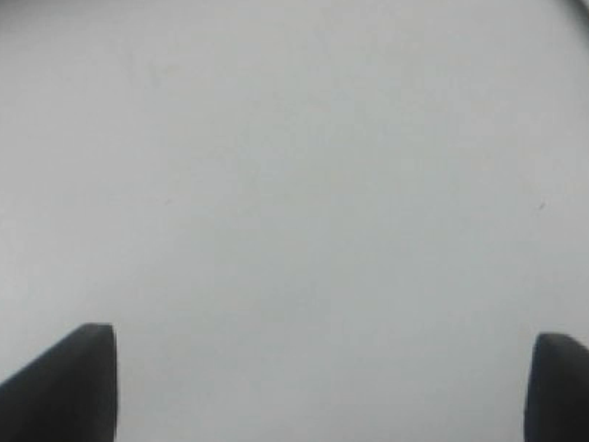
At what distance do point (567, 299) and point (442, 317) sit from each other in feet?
0.189

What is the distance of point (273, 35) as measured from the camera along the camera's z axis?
0.319m

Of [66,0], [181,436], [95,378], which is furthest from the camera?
[66,0]

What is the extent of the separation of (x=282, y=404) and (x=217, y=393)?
2.4cm

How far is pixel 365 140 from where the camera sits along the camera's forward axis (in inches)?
12.15

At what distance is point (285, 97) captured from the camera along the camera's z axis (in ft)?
1.015

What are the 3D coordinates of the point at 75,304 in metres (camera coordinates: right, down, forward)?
(-0.080, 0.030, 0.276)

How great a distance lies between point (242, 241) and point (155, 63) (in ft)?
0.283

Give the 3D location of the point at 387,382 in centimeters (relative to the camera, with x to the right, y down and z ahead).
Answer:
(3.5, 6.2, 27.9)

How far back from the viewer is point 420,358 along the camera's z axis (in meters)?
0.285

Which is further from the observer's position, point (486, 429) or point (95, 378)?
point (486, 429)

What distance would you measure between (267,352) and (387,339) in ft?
0.154

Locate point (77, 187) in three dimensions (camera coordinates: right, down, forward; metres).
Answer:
(-0.084, -0.013, 0.289)

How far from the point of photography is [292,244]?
0.289 m

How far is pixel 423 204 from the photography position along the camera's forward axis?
0.304 m

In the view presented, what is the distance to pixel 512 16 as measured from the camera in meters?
0.343

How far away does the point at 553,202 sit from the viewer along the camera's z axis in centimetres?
31.7

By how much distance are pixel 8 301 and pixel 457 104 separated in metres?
0.200

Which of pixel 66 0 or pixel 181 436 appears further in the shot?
pixel 66 0

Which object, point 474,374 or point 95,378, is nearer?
point 95,378

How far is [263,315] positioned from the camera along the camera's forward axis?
0.279 meters

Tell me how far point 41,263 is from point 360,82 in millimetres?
150

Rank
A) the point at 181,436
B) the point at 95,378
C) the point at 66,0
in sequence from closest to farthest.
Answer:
the point at 95,378 → the point at 181,436 → the point at 66,0
